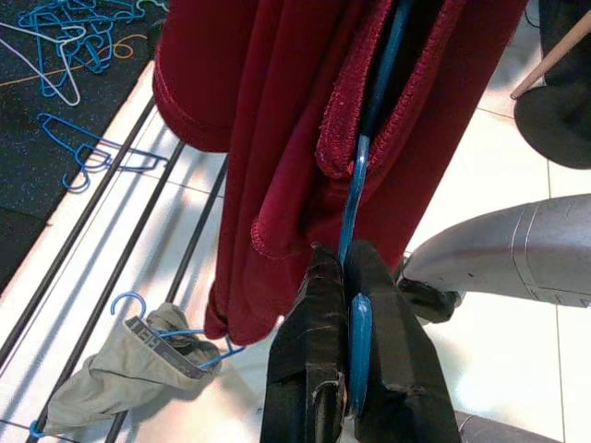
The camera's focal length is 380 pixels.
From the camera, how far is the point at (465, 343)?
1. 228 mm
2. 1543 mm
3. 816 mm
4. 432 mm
3
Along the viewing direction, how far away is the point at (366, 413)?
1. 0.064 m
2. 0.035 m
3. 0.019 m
1
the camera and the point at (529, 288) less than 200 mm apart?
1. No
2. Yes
1
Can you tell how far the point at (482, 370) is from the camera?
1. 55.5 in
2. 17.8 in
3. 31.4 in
3
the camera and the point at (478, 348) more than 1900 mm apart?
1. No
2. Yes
1
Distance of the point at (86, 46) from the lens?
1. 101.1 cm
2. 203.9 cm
1
